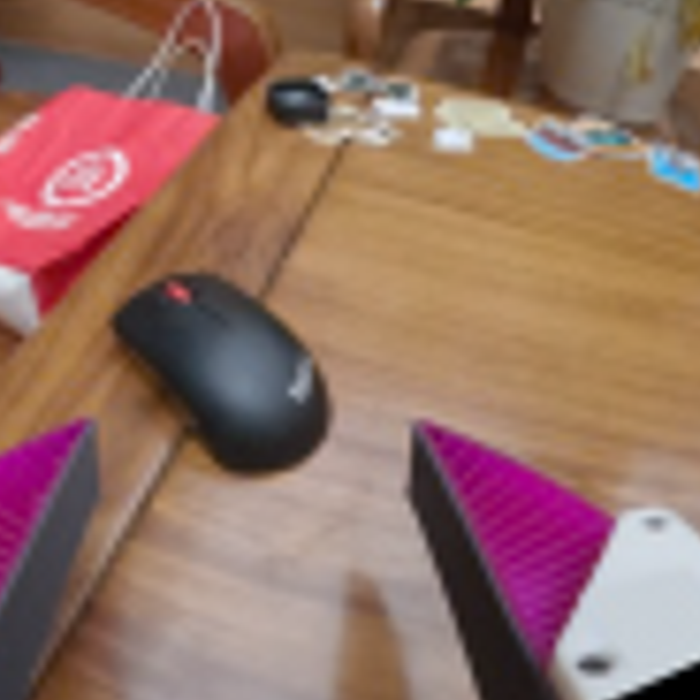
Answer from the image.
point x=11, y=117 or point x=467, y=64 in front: Point x=11, y=117
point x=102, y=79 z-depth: 157 cm
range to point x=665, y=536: 11 cm
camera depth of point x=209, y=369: 25 cm
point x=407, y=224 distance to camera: 37 cm
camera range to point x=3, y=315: 43 cm
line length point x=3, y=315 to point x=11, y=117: 41 cm
